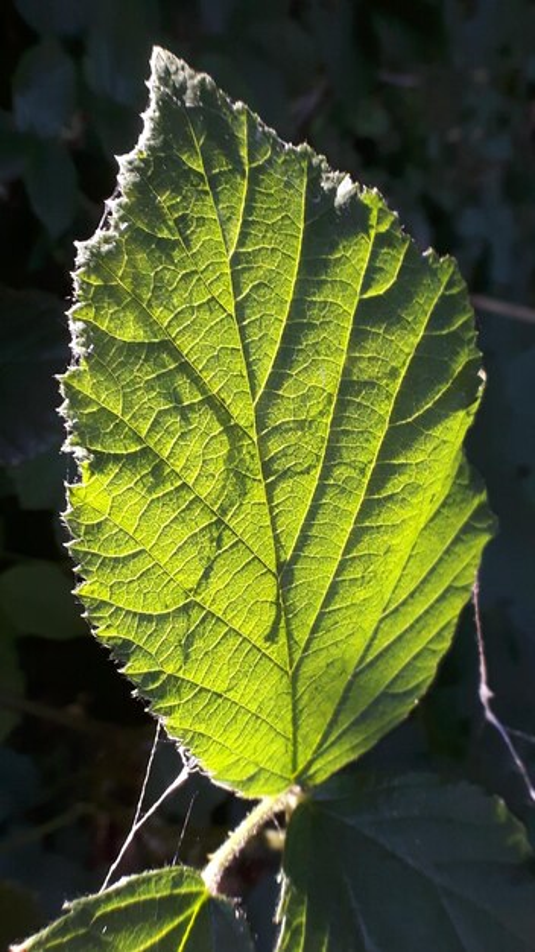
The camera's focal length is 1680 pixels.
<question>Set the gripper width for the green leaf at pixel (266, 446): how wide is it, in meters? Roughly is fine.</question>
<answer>about 0.04 meters</answer>
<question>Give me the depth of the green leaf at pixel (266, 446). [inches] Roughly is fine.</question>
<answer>about 7 inches</answer>
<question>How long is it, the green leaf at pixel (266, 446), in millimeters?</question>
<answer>about 77 millimeters</answer>
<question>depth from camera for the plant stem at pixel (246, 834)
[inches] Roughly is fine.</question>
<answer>about 8 inches</answer>
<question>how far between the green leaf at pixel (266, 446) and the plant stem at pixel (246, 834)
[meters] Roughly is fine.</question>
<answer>about 0.05 meters</answer>
